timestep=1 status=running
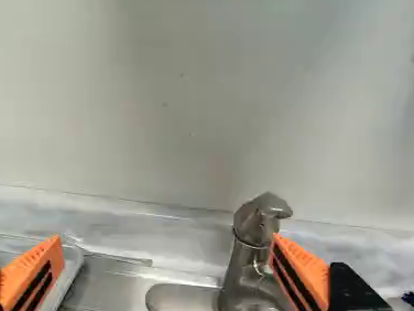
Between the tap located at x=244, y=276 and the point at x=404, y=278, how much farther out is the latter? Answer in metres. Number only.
0.127

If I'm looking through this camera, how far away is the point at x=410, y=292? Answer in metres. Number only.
0.389

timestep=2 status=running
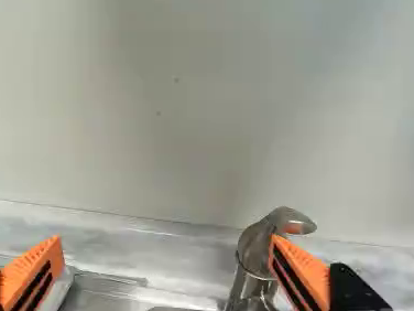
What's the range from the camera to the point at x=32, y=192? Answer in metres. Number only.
0.370

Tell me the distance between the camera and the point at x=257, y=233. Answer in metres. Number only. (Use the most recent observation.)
0.242

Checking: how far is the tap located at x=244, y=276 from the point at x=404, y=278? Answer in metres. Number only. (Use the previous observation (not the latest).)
0.283

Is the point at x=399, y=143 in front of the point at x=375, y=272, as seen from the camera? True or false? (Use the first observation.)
True.

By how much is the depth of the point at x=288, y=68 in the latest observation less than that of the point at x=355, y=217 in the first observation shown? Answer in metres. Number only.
0.134

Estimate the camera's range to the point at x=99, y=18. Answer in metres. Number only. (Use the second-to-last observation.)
0.298

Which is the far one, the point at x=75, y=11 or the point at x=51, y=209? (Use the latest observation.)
point at x=51, y=209

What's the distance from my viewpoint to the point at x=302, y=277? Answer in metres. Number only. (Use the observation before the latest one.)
0.141

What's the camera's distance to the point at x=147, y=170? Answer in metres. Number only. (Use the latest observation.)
0.344

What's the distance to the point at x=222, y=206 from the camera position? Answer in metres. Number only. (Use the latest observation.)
0.368

